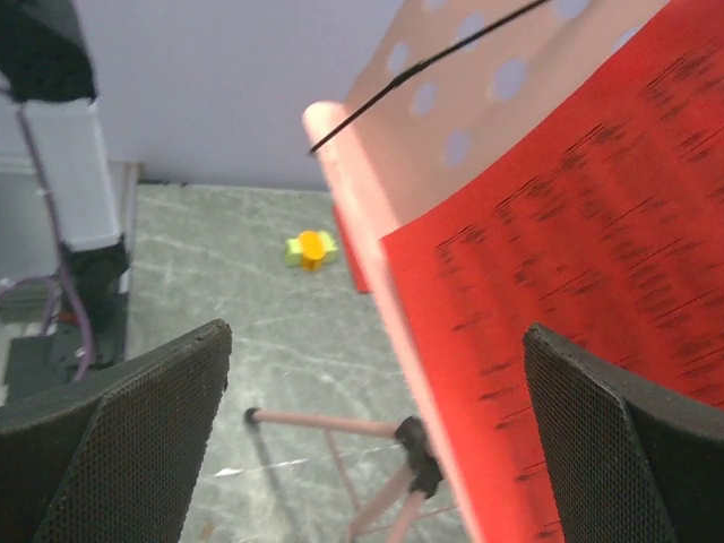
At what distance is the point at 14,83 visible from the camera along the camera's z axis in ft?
1.327

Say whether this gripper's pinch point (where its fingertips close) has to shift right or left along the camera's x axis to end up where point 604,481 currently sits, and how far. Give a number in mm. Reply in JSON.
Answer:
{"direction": "right", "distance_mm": 41}

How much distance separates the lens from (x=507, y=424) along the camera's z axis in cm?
20.1

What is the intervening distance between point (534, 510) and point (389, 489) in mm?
313

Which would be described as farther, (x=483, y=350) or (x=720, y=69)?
(x=483, y=350)

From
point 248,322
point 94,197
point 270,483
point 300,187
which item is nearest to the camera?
point 94,197

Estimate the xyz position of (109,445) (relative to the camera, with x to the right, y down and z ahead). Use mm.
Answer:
(-45, 31, 91)

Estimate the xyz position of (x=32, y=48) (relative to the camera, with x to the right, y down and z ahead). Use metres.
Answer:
(-0.252, -0.171, 0.388)

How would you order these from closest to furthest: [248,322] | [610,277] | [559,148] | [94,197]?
[610,277] → [559,148] → [94,197] → [248,322]

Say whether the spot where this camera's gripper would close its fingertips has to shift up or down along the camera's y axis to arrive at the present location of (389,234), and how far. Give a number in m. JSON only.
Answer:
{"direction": "up", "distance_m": 0.037}

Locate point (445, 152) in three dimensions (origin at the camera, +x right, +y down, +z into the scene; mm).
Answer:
(45, -64, 259)

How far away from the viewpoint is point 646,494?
0.239 feet

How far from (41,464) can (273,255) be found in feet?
2.538

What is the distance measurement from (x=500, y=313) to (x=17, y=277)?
2.323 feet

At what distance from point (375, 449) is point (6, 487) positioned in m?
0.640

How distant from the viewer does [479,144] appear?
24.0 centimetres

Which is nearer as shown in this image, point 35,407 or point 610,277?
point 35,407

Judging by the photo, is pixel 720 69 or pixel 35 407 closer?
pixel 35 407

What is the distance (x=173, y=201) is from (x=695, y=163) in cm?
82.3

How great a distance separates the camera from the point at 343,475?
0.625 metres

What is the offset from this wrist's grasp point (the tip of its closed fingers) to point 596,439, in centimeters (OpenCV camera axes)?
(4.1, 1.4, -5.8)

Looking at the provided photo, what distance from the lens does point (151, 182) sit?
888mm

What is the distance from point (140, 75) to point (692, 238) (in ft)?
2.615

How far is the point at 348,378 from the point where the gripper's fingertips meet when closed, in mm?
595

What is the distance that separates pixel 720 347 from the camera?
14.9 cm

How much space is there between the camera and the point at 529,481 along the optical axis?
19.1cm

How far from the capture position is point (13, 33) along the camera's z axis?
14.83 inches
